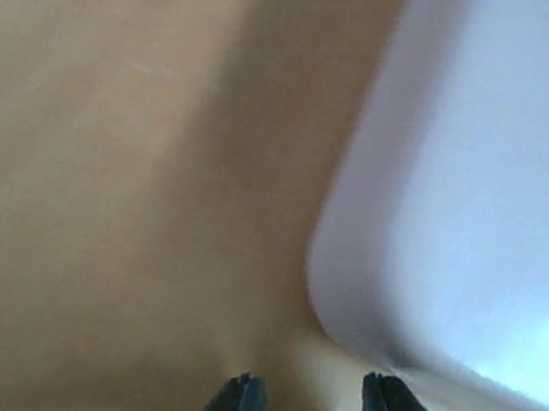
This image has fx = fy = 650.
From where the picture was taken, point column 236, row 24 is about 11 centimeters away.
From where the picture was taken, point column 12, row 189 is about 9 centimeters away.
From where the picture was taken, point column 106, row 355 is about 9 centimeters away.
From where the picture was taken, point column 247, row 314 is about 10 centimeters away.
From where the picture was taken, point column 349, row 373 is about 10 centimeters away.
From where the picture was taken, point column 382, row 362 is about 9 centimeters away.
